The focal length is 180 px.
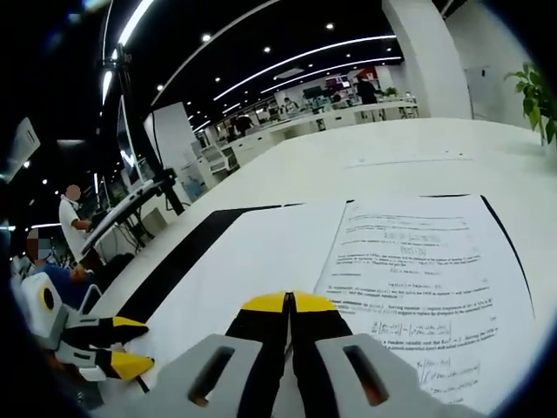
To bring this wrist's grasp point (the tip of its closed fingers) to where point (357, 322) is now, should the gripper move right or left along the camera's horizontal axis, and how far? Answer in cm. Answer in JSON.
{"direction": "right", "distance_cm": 4.2}

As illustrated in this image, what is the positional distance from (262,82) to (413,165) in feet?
20.425

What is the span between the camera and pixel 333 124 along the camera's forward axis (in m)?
1.973

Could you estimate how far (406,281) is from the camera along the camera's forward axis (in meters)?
0.105

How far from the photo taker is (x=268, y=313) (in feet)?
0.257

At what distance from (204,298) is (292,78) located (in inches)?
260.90

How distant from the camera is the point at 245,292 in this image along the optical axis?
6.21 inches

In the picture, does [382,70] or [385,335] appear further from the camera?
[382,70]

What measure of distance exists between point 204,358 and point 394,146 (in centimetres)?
48.9

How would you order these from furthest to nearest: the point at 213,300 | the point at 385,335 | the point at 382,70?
the point at 382,70, the point at 213,300, the point at 385,335

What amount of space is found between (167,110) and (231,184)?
4.732m

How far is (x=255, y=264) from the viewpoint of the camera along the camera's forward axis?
0.189 meters

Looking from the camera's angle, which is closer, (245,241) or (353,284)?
(353,284)

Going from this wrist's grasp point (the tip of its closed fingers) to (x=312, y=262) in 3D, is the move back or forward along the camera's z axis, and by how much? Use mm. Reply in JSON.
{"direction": "forward", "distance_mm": 36}

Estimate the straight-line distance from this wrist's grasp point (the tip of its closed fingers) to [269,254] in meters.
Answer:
0.075

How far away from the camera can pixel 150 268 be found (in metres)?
0.270

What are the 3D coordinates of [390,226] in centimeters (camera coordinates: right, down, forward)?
(10.2, 1.3, 15.8)

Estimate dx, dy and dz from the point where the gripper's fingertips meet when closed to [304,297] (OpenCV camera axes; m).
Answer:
(0.006, -0.014, -0.029)

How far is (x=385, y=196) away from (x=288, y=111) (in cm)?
585.6

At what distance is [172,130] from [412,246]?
196.05 inches

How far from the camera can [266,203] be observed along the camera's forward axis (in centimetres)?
32.7

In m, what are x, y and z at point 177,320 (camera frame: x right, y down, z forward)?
(-0.115, 0.114, 0.147)

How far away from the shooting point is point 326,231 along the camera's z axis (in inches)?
7.52

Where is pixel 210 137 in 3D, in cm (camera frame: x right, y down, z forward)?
(-229.2, -231.5, 492.2)

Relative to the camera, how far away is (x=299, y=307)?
84 mm

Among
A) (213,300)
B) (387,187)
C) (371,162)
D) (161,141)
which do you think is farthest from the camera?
(161,141)

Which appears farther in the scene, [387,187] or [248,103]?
[248,103]
